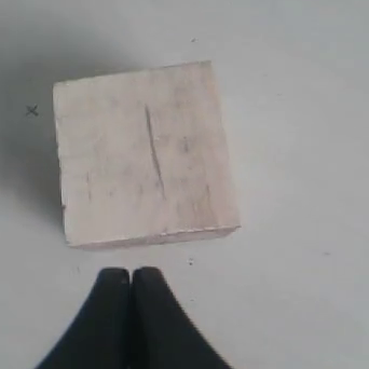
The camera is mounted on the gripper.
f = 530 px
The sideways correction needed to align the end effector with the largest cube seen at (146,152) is 1.0 cm to the right.
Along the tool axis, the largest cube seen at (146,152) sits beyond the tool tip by 12.5 cm.
